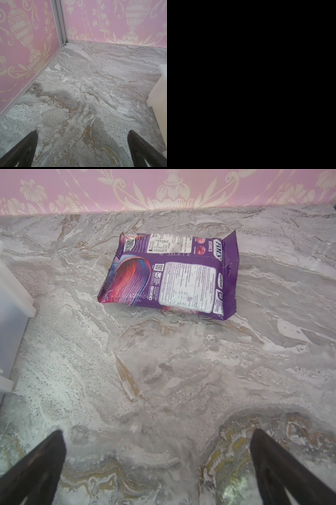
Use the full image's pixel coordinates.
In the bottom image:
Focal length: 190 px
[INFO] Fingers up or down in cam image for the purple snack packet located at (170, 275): Up
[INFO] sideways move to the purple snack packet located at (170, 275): Right: 0.8 inches
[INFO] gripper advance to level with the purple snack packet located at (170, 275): 6.6 inches
